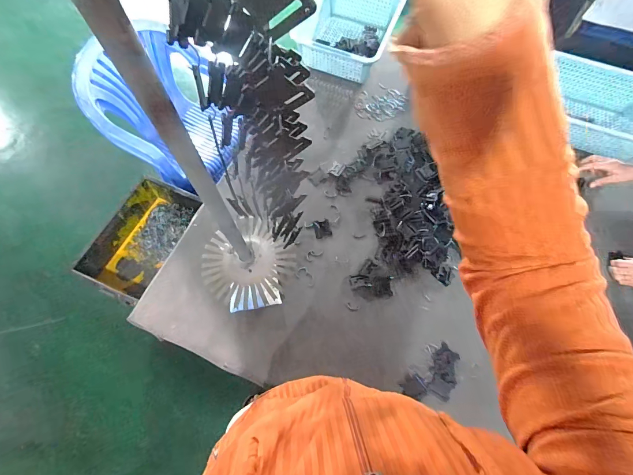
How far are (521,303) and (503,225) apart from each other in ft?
0.181

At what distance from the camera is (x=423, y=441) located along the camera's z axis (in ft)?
0.730

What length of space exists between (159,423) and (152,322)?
2.804 ft

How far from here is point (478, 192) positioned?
0.193 meters

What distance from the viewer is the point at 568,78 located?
3.471 ft

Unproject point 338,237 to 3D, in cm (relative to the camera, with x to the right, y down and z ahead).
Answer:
(6.0, -0.1, 87.6)

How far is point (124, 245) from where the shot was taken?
102.3 centimetres

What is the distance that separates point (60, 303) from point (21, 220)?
0.478m

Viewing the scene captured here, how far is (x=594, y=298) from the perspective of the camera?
0.203 metres

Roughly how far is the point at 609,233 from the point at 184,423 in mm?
1640

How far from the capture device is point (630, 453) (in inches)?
6.29

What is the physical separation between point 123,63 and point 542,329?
0.327 m

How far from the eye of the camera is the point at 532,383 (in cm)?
19.7

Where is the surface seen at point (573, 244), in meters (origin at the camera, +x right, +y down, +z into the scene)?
(0.169, 0.004, 0.209)

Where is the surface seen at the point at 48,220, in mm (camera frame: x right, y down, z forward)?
(-1253, -82, 1541)

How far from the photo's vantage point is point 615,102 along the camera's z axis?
102.1cm

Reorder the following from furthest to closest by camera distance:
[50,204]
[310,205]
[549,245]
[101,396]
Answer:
[50,204]
[101,396]
[310,205]
[549,245]

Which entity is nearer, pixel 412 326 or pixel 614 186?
pixel 412 326

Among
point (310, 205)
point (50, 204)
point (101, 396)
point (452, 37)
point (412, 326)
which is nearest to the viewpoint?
point (452, 37)

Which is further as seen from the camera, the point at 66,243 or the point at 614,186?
the point at 66,243

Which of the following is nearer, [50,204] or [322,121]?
[322,121]

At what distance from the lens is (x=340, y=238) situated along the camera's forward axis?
0.876 metres

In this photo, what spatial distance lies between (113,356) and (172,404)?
32.1 cm
